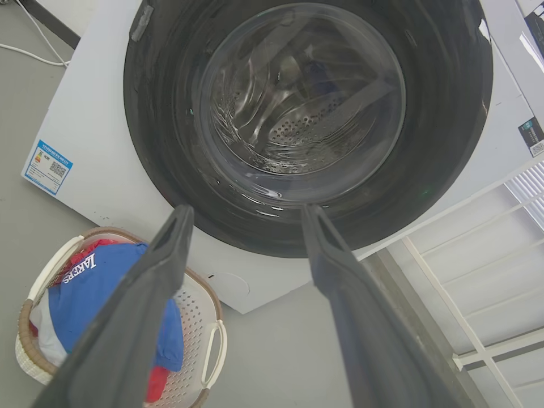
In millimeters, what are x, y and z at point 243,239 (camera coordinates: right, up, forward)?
(-53, -65, 510)

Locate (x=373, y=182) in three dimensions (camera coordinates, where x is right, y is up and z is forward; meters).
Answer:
(0.160, 0.034, 0.456)

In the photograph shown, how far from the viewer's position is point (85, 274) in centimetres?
41.6

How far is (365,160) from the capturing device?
1.512 feet

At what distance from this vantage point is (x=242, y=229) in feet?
1.648

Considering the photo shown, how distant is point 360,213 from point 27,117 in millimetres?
808

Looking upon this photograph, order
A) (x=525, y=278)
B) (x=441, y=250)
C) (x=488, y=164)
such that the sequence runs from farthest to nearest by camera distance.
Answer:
(x=441, y=250)
(x=525, y=278)
(x=488, y=164)

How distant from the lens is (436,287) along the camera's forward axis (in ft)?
5.663

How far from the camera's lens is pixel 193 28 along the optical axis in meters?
0.337

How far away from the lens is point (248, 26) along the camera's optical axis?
358 mm

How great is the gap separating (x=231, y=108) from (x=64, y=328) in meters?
0.422

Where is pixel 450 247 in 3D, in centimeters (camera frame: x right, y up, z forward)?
(105.2, -25.5, 170.7)

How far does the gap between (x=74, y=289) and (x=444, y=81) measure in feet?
1.932

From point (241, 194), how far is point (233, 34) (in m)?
0.250

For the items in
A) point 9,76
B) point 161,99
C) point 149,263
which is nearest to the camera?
point 149,263

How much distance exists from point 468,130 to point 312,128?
8.44 inches

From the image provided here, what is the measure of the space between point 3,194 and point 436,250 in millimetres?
2006

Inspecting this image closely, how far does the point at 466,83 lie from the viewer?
342 millimetres

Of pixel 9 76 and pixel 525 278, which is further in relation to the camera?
pixel 525 278

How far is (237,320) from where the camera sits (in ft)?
2.507

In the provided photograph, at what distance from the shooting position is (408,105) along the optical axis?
384mm

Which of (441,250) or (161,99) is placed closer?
(161,99)

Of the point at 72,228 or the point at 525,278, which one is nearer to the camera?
the point at 72,228
